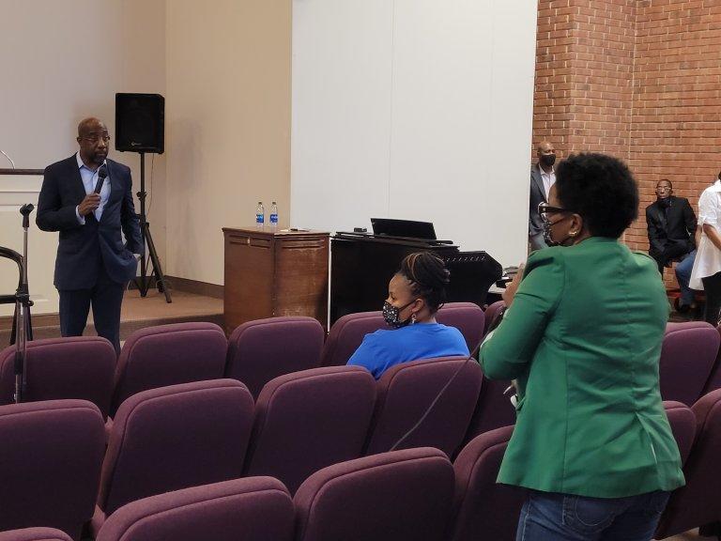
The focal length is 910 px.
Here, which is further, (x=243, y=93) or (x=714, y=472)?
(x=243, y=93)

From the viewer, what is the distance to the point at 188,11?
319 inches

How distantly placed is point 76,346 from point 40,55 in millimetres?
5388

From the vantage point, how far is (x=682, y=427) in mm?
2383

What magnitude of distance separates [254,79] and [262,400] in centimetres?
526

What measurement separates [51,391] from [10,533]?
1827mm

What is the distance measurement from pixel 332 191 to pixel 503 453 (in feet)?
17.7

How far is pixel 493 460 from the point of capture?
2016mm

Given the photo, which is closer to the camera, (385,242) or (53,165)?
(53,165)

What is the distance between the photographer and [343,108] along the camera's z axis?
7301mm

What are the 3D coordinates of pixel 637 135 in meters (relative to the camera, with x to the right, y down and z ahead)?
(3.21, -1.56, 10.55)

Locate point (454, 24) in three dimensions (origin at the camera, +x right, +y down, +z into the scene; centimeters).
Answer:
(80, -209, 778)

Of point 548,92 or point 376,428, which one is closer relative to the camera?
point 376,428

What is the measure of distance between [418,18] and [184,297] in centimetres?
313

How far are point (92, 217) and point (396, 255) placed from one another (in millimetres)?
2125

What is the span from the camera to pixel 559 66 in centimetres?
994

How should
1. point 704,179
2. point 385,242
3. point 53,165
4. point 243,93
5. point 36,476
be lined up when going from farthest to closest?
point 704,179 > point 243,93 > point 385,242 > point 53,165 > point 36,476

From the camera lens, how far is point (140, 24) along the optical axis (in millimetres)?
8250

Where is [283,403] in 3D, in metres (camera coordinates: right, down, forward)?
(-0.21, 0.36, 2.47)

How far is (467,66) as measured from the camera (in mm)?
7891

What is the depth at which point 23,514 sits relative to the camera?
2.24 meters

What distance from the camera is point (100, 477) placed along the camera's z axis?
242 centimetres

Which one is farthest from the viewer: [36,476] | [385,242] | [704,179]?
[704,179]
